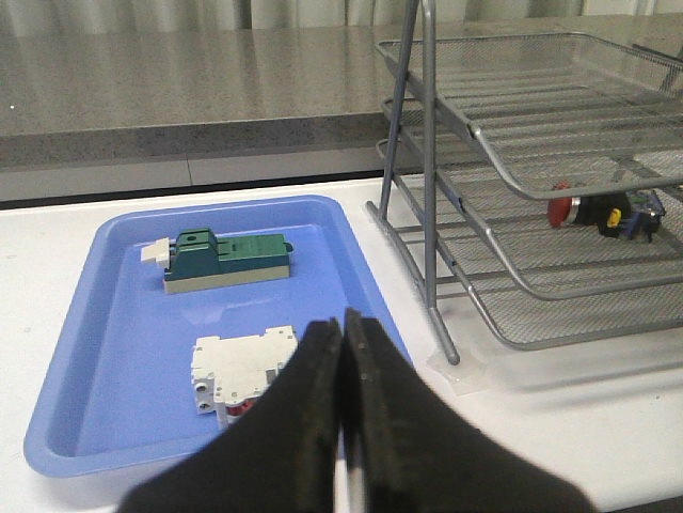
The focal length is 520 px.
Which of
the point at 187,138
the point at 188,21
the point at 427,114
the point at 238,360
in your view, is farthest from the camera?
the point at 188,21

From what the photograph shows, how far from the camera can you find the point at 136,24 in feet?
3.64

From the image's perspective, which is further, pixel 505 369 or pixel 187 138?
pixel 187 138

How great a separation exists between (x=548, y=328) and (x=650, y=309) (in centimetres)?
9.5

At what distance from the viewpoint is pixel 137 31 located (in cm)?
111.8

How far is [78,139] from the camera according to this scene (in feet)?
2.08

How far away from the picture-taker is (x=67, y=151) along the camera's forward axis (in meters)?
0.64

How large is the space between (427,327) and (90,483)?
28.4 cm

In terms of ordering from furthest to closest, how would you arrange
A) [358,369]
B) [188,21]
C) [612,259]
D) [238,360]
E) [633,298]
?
[188,21] > [612,259] > [633,298] > [238,360] > [358,369]

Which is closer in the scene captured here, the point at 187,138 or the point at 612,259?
the point at 612,259

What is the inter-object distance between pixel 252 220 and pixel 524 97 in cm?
32.4

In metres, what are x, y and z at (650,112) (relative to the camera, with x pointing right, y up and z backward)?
(0.303, 0.118, -0.518)

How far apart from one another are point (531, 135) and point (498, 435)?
251 mm

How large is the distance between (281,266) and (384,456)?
0.47 meters

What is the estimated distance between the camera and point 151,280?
52.9 cm

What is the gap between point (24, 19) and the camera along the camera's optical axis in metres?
1.07

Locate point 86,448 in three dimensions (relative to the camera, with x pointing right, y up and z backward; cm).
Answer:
(-17.4, -14.7, -36.1)

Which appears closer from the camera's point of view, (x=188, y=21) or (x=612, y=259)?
(x=612, y=259)

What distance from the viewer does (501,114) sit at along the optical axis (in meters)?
0.50

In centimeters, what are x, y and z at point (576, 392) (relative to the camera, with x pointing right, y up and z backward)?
(17.9, -12.2, -40.3)

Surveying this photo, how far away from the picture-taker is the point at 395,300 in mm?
507

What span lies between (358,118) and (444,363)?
1.203 ft

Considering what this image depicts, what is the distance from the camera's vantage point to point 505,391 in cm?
40.9
